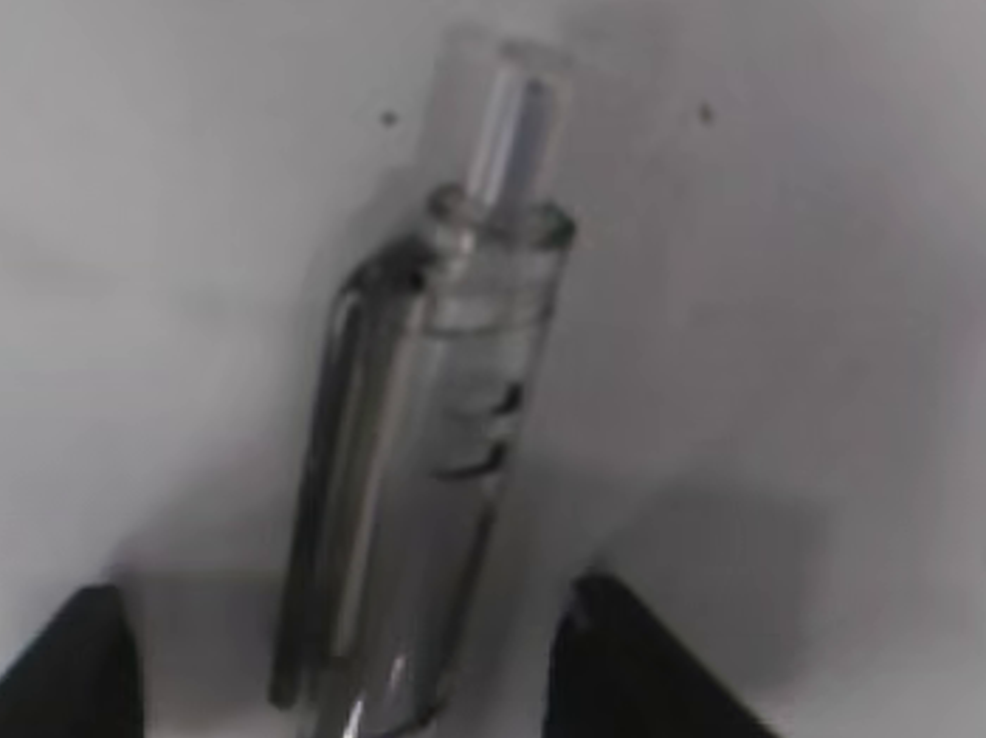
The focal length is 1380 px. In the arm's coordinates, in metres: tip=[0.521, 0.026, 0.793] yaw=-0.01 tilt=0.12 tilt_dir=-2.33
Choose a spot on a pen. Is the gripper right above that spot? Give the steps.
Pen: pixel (415, 556)
Spot straight below the gripper: (337, 624)
Error right in the picture ~ 0.006 m
Error up in the picture ~ 0.016 m
Picture right, in the arm's axes = (cos(yaw), sin(yaw)) = (cos(-0.01), sin(-0.01)) = (1.000, -0.010)
Picture up, in the arm's axes = (-sin(yaw), cos(yaw)) = (0.010, 1.000)
Move = error right * picture right + error up * picture up = 0.006 * (1.000, -0.010) + 0.016 * (0.010, 1.000) = (0.006, 0.016) m
Target = tip + move = (0.521, 0.026) + (0.006, 0.016) = (0.527, 0.042) m
Distance to move = sqrt(0.006**2 + 0.016**2) = 0.017 m
Lined up (within 0.02 m)? 0.017 < 0.02, so yes
